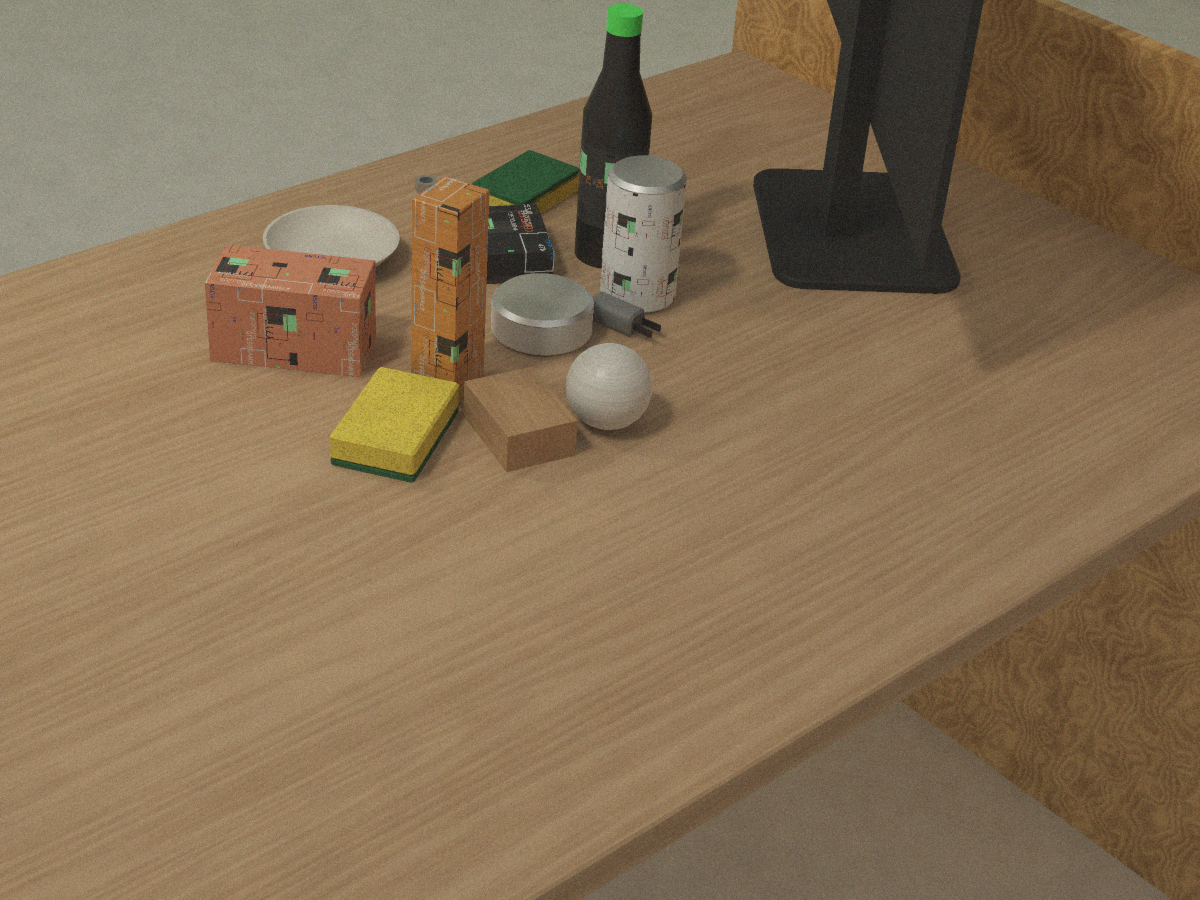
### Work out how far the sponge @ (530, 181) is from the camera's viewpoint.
1.76 m

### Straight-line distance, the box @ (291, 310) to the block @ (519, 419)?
0.21 m

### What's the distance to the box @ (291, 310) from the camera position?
1.48 m

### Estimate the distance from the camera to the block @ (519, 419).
1.42 m

